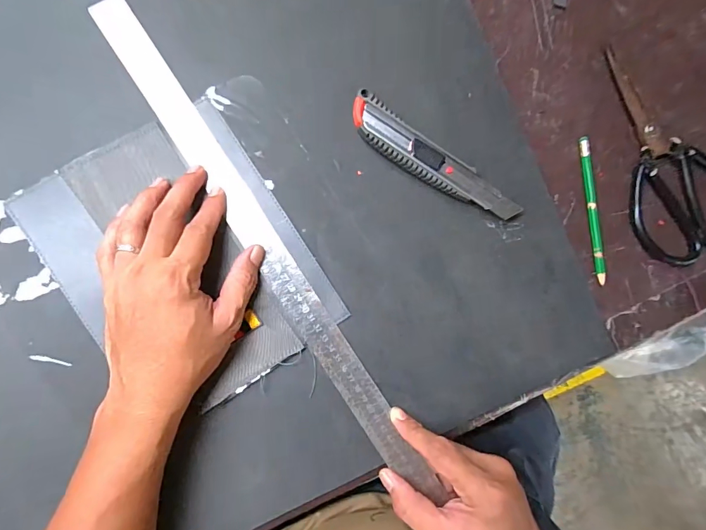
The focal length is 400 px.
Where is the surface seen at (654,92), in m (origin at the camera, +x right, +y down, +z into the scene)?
(0.316, -0.181, 0.411)

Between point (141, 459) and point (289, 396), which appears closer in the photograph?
point (141, 459)

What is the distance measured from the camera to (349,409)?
1.080 feet

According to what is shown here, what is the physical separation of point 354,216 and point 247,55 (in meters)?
0.167

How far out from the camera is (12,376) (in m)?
0.308

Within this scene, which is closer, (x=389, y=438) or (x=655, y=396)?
(x=389, y=438)

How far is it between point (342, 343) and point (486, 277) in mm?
143

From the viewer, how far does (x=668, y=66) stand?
1.355 feet

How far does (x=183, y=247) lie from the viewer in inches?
11.19

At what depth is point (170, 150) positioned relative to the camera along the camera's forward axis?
1.080 ft

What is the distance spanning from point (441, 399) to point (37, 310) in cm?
32.9

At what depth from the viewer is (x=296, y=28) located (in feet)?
1.160

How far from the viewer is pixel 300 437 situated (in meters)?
0.322

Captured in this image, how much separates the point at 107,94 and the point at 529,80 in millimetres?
372

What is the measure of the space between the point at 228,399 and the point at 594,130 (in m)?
0.409

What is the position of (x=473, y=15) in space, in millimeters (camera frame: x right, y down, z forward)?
(114, -235, 374)

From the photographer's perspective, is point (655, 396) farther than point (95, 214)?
Yes

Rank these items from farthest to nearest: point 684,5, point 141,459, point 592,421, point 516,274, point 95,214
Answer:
point 592,421
point 684,5
point 516,274
point 95,214
point 141,459

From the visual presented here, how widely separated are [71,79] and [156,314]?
0.697 feet

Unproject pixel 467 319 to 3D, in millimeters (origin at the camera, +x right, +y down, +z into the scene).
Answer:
(102, 48, 351)

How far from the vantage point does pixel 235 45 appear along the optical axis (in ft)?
1.136

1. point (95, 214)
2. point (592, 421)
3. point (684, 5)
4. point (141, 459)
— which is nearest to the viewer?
point (141, 459)

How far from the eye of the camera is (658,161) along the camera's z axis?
0.375m
